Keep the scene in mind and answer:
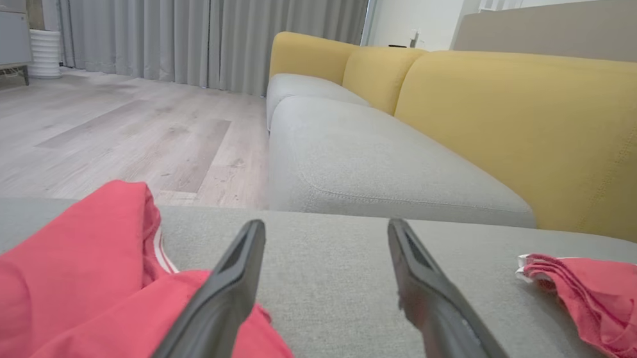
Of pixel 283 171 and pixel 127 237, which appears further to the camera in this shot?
pixel 283 171

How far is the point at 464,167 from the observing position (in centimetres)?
80.8

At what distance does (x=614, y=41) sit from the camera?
908 mm

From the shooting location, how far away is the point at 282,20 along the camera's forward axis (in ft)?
10.78

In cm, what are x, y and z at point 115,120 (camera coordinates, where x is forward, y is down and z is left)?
(181.9, -33.2, 115.7)

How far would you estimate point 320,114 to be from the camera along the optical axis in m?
1.08

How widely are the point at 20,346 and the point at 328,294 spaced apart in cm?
18.2

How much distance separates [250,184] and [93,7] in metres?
2.95

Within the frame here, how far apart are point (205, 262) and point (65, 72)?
3586 millimetres

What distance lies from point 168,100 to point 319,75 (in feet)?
4.02

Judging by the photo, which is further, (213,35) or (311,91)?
(213,35)

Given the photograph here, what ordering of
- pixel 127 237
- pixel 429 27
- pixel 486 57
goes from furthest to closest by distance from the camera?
pixel 429 27 > pixel 486 57 > pixel 127 237

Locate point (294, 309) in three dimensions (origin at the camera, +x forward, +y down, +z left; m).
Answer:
(0.223, 0.096, 0.017)

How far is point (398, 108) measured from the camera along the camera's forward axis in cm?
158.5

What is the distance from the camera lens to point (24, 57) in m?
2.13

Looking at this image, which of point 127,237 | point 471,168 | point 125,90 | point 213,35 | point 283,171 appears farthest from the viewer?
point 213,35

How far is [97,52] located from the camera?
3115 mm

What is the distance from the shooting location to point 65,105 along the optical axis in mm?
1916

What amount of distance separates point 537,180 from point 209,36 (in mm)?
3297

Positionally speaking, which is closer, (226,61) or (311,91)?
(311,91)

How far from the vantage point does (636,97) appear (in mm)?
580

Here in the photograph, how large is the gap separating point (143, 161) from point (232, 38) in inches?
91.78

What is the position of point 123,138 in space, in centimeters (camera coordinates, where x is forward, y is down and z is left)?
(157.0, -19.9, 96.3)
